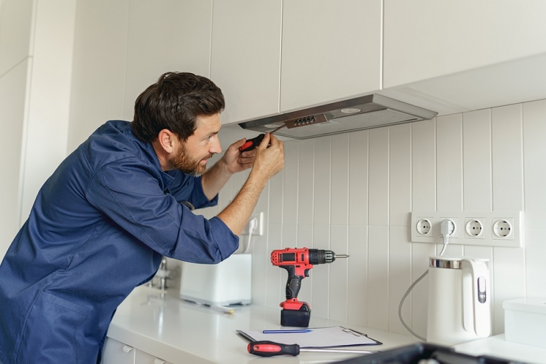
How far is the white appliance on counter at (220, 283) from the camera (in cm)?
189.8
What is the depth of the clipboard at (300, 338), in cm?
130.9
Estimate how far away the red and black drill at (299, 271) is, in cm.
151.0
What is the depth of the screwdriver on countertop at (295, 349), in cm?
111.4
